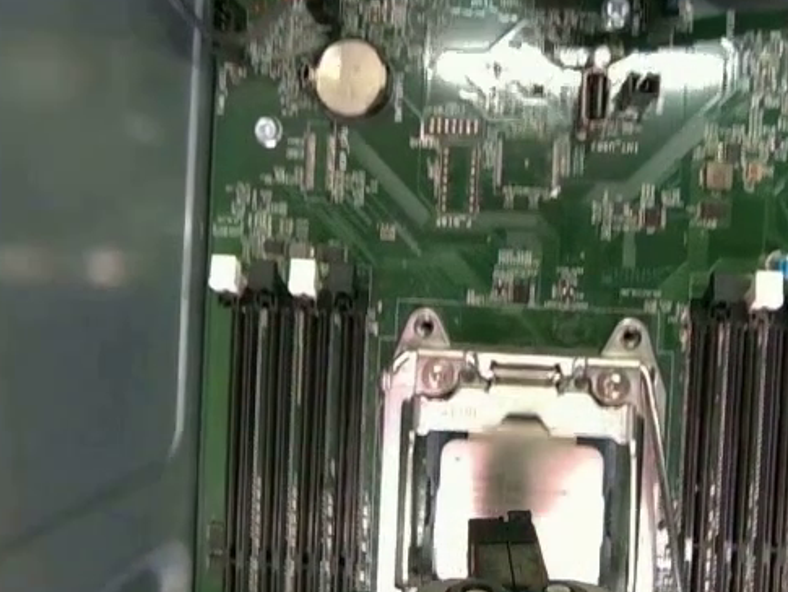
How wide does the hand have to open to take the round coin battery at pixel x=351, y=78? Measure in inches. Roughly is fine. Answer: 1 in
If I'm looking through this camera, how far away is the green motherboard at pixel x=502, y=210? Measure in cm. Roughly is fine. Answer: 18 cm
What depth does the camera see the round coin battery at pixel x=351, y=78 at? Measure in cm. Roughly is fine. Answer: 17 cm
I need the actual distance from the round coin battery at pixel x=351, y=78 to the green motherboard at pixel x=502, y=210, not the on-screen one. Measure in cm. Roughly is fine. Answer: 5 cm
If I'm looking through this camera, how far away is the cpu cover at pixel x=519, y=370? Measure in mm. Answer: 170 mm
